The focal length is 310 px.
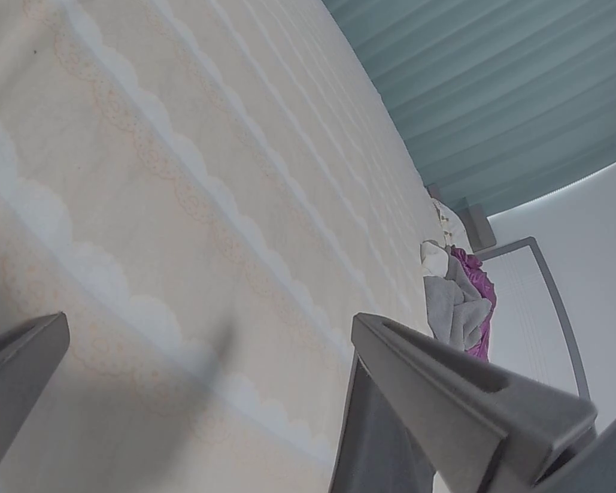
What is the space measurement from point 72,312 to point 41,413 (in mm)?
33

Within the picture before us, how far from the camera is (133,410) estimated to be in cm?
9.3

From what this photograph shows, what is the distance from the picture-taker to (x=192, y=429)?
0.11 metres

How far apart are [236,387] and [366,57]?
1614 mm

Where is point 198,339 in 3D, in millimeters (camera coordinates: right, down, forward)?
(-44, 41, 127)

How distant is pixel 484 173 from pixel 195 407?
2015 millimetres

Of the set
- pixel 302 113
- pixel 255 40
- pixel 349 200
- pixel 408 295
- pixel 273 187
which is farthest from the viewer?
pixel 408 295

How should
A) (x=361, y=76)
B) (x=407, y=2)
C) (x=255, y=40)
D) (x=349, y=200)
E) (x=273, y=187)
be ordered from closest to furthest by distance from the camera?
(x=273, y=187) < (x=255, y=40) < (x=349, y=200) < (x=361, y=76) < (x=407, y=2)

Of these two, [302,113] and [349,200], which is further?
[349,200]

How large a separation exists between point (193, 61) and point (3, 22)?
11.9cm

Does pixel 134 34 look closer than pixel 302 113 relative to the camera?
Yes

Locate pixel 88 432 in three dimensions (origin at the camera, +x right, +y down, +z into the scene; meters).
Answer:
(-0.062, 0.063, 0.077)

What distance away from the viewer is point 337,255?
27.8 cm

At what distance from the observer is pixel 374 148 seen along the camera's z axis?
60.2 centimetres

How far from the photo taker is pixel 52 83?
0.262 ft

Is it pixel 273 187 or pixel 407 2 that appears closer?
pixel 273 187

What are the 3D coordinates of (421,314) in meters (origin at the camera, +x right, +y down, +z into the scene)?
(0.189, 0.114, 0.536)

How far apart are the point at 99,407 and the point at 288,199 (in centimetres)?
17.7

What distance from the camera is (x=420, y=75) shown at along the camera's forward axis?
4.655 feet

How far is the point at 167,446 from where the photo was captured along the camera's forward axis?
3.98 inches

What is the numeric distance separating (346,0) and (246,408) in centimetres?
160.9

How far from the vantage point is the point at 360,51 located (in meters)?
1.36

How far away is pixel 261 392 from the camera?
15.5cm
